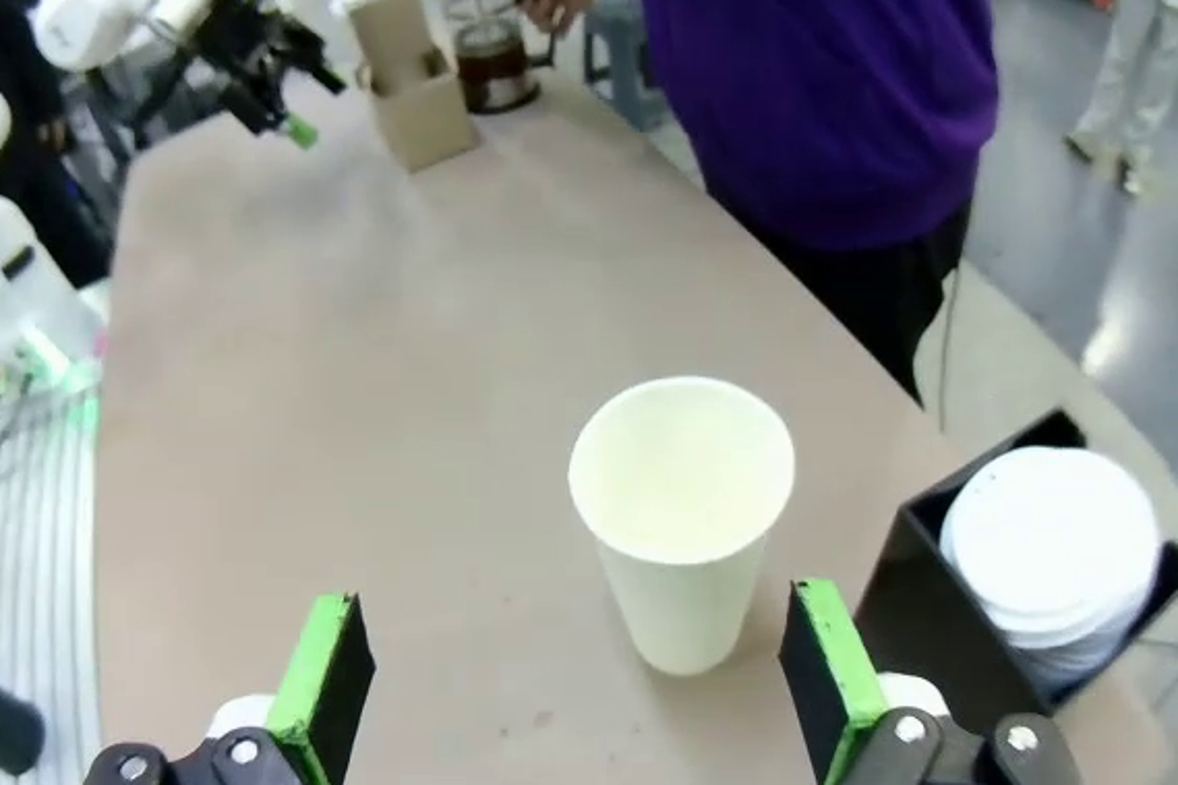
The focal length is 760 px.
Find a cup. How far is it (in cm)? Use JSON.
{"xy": [682, 464], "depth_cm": 34.4}
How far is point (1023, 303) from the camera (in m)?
1.687
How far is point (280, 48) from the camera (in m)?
0.664
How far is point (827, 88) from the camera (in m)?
0.506
